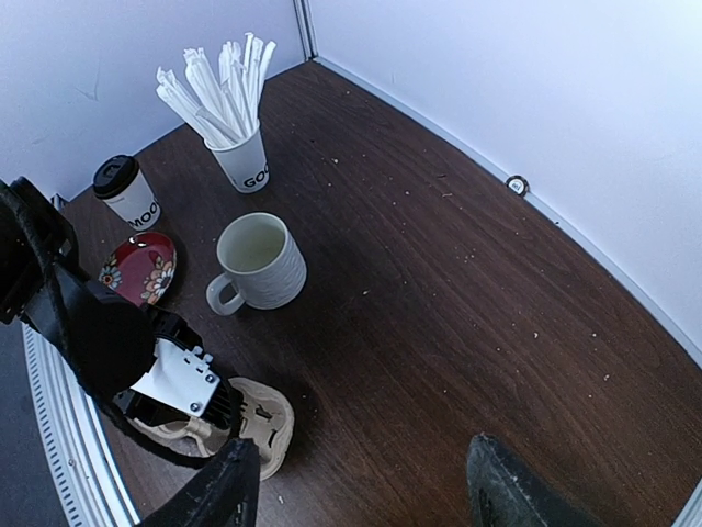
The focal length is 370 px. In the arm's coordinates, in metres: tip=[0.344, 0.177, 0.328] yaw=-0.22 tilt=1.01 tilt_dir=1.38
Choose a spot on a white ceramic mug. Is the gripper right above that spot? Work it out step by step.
White ceramic mug: pixel (267, 246)
Spot straight below the gripper: (380, 476)
Error right in the picture ≈ -0.137 m
Error up in the picture ≈ 0.278 m
Picture right, in the arm's axes = (cos(yaw), sin(yaw)) = (cos(-0.22), sin(-0.22)) = (0.976, -0.218)
Picture up, in the arm's axes = (-sin(yaw), cos(yaw)) = (0.218, 0.976)
Move = error right * picture right + error up * picture up = -0.137 * (0.976, -0.218) + 0.278 * (0.218, 0.976) = (-0.073, 0.301) m
Goal = tip + move = (0.344, 0.177) + (-0.073, 0.301) = (0.271, 0.478) m
Distance to move = sqrt((-0.073)^2 + 0.301^2) = 0.310 m
Lined up (within 0.02 m)? 0.310 >= 0.02, so no
